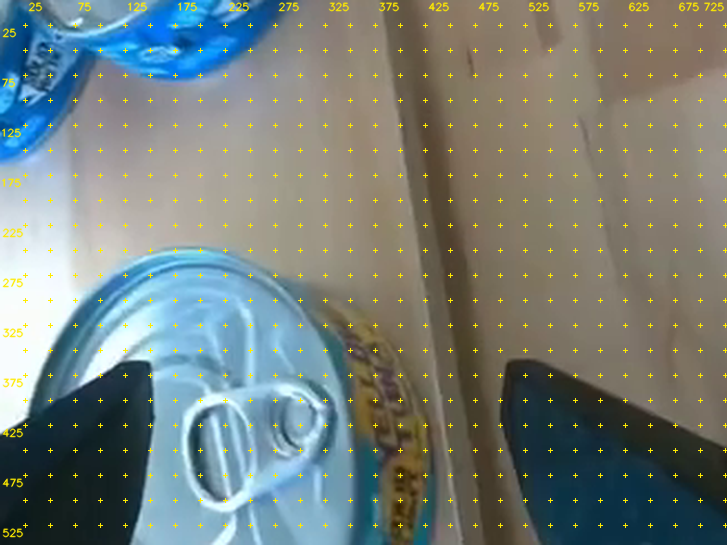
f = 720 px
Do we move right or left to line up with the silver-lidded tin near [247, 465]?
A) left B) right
A
